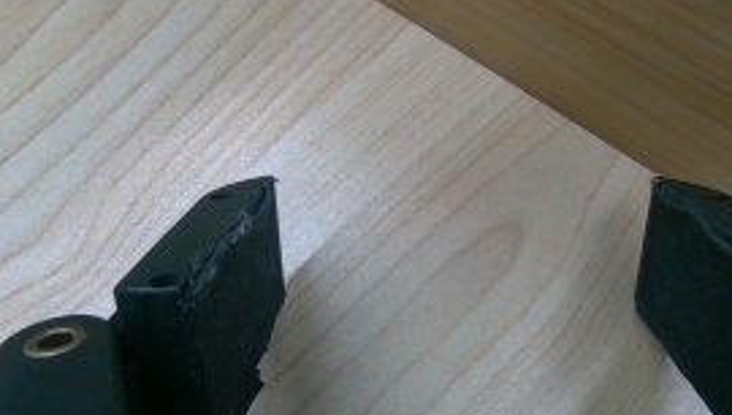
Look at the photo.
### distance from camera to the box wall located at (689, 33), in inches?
Around 3.4 inches.

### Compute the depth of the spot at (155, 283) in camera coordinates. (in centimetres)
Estimated at 6.8 centimetres.

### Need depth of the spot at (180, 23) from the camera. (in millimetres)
138 millimetres from the camera.

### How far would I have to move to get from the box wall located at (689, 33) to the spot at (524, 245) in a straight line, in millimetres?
About 44 millimetres, straight-line.

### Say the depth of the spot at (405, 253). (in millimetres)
It's roughly 108 millimetres from the lens.

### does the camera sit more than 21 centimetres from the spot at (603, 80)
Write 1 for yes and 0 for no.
0

